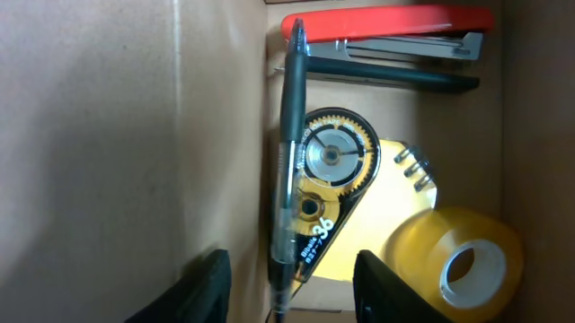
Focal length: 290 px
- Teleop here — fingers closer to the black pen at pixel (292,135) or the yellow tape roll at pixel (453,261)?
= black pen
- Estimate the distance from the fingertips to the red stapler at pixel (386,22). Answer in centimeters. No need to be exact.
= 11
- Before grasping the correction tape at pixel (331,175), what lateral and vertical alignment move is needed in centimeters? No need to be exact.
= right: 2, then up: 0
- how far till the fingertips are even with the correction tape at pixel (331,175)
Answer in centimeters. No need to be exact.
= 5
